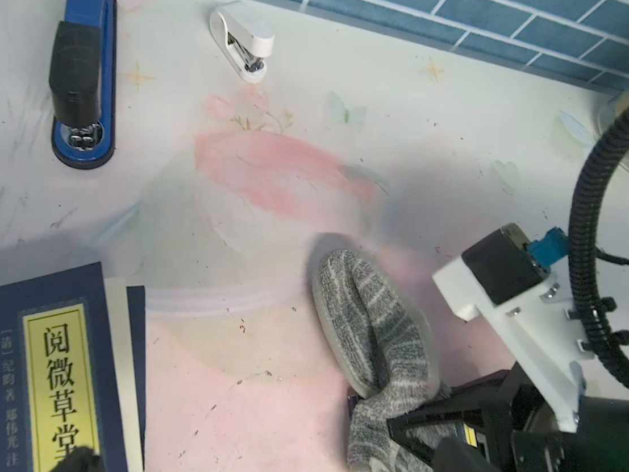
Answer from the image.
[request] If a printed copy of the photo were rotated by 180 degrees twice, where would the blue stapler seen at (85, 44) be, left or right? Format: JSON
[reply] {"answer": "left"}
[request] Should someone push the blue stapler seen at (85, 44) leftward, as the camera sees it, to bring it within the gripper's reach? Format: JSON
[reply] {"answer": "no"}
